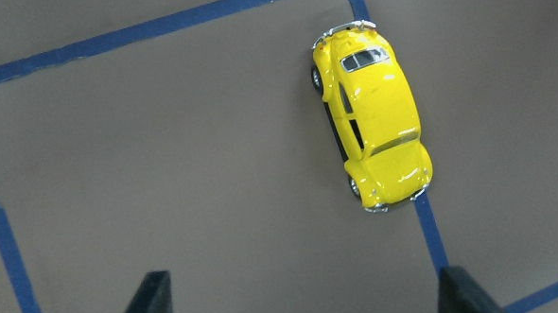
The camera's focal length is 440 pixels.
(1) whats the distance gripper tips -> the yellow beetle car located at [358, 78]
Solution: I'd put it at 117 mm.
